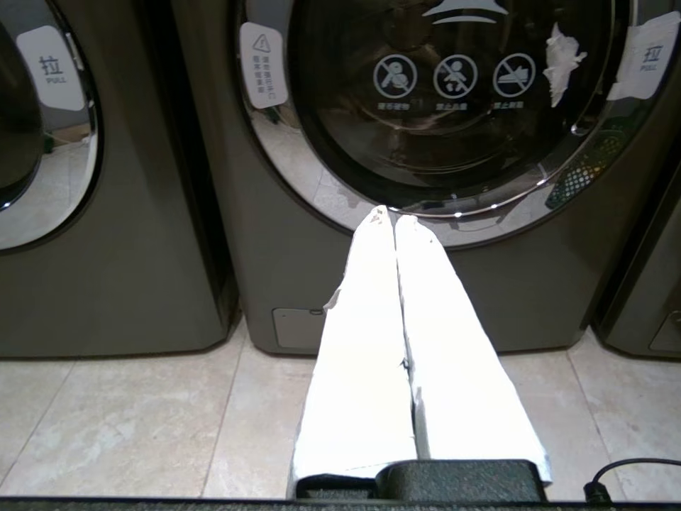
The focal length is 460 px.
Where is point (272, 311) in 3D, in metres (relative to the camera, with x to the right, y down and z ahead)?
(-0.124, 0.102, 0.840)

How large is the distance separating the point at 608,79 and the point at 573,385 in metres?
0.561

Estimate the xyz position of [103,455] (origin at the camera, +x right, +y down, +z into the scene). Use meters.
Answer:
(-0.402, 0.340, 0.782)

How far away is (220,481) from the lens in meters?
0.740

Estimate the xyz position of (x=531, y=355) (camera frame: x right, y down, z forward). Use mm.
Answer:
(385, 202, 919)

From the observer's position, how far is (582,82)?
1.899 feet

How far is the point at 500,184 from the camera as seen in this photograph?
2.191ft

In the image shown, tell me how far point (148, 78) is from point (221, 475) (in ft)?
1.990

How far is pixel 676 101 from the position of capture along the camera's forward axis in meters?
0.599

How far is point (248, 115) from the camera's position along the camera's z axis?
1.954ft

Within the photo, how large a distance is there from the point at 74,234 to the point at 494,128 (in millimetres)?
650

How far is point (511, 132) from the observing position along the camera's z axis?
24.42 inches

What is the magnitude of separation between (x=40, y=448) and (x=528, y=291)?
2.922ft

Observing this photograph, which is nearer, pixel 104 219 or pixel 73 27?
pixel 73 27

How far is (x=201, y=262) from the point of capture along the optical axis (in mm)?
815

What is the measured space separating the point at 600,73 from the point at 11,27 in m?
0.708

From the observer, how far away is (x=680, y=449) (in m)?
0.755

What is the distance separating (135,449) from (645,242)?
0.940m

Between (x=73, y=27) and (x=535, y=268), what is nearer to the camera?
(x=73, y=27)

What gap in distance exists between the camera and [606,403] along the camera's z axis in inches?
32.64

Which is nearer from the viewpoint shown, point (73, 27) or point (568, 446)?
point (73, 27)
